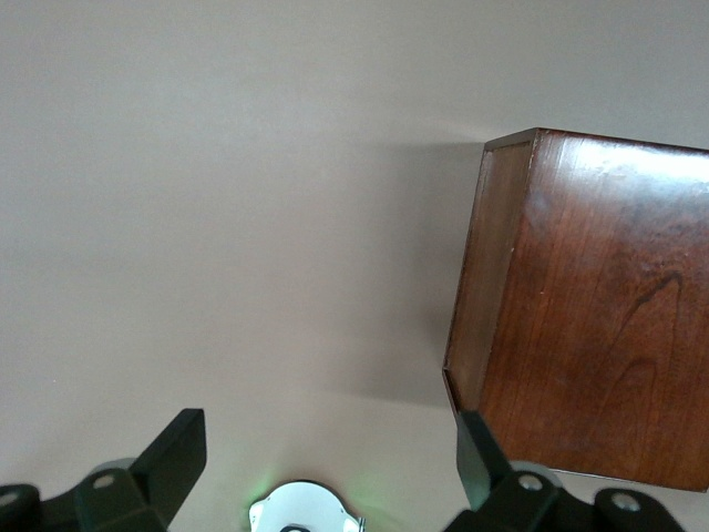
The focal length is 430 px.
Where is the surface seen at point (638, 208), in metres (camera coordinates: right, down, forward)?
(0.261, -0.058, 0.396)

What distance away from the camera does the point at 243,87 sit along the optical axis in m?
0.597

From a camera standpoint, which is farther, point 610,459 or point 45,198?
point 45,198

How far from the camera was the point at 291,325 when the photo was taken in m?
0.668

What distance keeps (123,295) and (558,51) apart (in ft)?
2.380

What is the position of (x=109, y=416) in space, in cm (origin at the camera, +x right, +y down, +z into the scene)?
(-42.3, 24.7, 72.4)

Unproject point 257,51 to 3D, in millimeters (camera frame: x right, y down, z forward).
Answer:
(-138, -301, 586)

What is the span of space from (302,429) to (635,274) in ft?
1.744

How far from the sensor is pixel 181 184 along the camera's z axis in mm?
632

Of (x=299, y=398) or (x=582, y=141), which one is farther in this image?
(x=299, y=398)

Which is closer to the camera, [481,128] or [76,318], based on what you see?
[481,128]

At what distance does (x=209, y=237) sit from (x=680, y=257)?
0.583 m

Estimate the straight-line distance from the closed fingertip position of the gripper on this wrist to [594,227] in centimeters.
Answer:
34.8

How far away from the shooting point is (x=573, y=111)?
578 millimetres

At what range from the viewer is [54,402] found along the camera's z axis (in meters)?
0.724

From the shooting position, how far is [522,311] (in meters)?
0.424

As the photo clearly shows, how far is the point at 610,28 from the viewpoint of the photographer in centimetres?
55.4

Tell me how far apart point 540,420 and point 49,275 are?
2.405ft

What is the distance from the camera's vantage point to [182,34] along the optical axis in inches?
23.14

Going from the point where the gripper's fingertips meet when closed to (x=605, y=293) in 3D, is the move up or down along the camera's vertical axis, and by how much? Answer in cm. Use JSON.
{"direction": "up", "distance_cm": 4.1}

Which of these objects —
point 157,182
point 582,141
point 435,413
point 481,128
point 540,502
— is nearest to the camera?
point 540,502

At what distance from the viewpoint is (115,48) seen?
59.6cm

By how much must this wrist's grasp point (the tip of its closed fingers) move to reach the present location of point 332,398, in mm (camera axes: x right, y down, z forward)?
(-30, 143, 527)

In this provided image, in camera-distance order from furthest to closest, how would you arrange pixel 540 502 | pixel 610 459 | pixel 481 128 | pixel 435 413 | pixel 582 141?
pixel 435 413 → pixel 481 128 → pixel 610 459 → pixel 582 141 → pixel 540 502

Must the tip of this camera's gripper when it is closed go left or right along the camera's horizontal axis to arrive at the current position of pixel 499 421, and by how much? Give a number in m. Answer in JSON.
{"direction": "right", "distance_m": 0.159}

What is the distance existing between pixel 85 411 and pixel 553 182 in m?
0.792

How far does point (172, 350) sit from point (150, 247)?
0.169m
